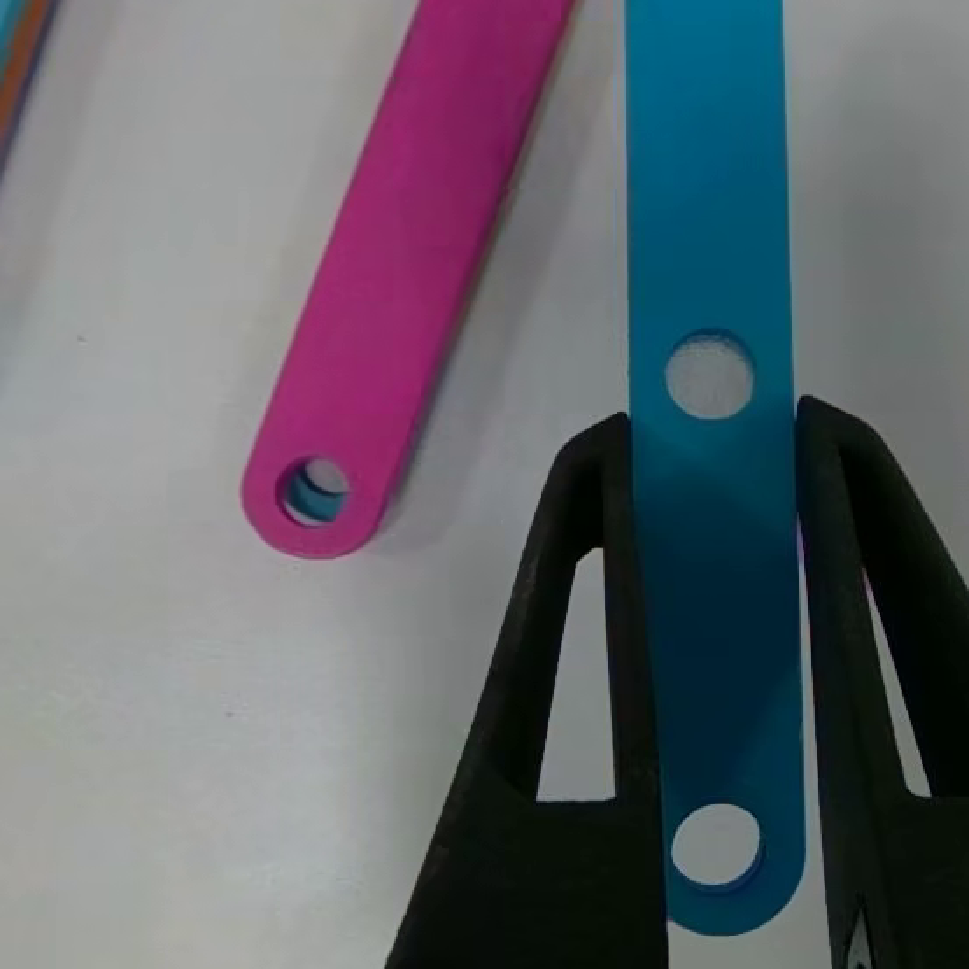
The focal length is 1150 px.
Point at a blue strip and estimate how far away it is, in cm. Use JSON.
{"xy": [707, 202], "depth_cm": 12.9}
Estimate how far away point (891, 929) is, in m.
0.08
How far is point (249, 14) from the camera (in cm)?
16.9
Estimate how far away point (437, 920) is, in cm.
7.9
